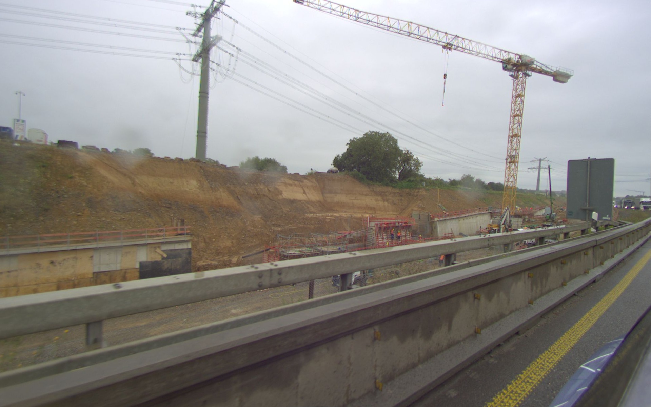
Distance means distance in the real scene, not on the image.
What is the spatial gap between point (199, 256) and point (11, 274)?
65.3 feet

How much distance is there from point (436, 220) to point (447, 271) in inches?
1148

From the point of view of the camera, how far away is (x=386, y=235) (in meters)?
56.6

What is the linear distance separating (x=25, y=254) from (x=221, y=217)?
2758 cm

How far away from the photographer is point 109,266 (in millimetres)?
31187

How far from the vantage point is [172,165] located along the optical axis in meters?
57.8

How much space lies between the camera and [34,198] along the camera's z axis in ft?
110

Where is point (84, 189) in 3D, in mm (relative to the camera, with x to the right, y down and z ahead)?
(-26168, -1048, 37158)

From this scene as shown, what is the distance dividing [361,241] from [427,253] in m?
10.6

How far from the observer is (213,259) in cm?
4511

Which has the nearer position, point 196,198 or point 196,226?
point 196,226

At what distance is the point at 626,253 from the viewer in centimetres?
898

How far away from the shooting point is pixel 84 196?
36.3 meters

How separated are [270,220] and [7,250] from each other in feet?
127

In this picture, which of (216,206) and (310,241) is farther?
(216,206)

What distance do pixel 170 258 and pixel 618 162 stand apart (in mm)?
35107

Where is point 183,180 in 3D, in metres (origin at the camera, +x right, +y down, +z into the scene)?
(-23.16, -3.04, 56.88)

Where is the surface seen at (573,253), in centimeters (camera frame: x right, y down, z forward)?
(420, 86, 559)

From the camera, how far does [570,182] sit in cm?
1180

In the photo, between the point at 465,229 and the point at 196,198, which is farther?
the point at 465,229

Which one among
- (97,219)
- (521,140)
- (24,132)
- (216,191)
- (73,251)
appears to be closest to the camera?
(73,251)

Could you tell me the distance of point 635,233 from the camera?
11.0 m

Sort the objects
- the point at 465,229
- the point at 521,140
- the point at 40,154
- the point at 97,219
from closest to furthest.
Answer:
the point at 97,219, the point at 40,154, the point at 521,140, the point at 465,229
